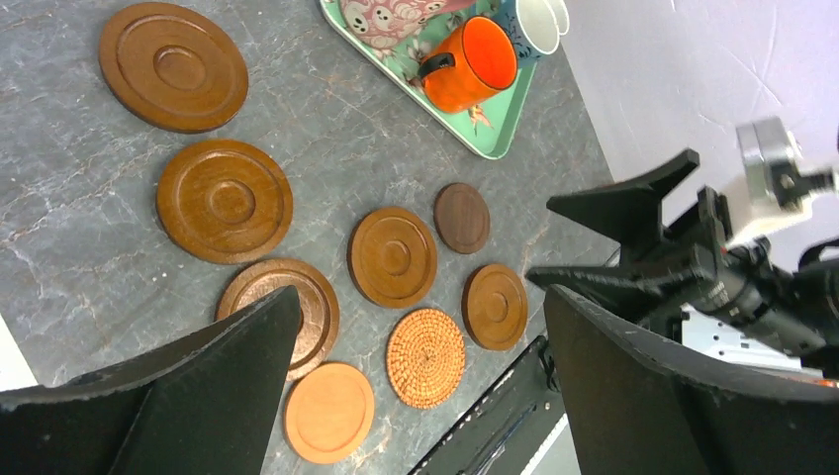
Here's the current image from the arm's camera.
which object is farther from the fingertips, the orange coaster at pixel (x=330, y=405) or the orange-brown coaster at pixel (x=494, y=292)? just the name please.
orange-brown coaster
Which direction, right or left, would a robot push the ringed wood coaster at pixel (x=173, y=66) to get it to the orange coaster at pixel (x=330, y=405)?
right
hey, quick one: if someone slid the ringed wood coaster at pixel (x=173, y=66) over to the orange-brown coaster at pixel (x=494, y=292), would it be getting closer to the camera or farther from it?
farther
